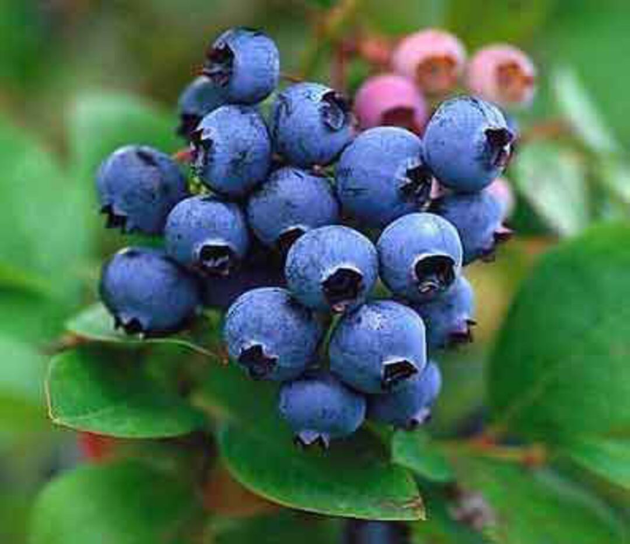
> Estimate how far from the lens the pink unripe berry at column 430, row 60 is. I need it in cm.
Approximately 31 centimetres
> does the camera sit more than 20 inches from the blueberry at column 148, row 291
No
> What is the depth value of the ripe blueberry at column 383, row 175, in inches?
Approximately 10 inches
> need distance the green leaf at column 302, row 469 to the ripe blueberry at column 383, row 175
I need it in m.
Approximately 0.04 metres
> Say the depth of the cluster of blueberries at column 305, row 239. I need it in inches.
Approximately 10 inches
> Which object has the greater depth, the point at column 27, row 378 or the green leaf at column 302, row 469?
The point at column 27, row 378
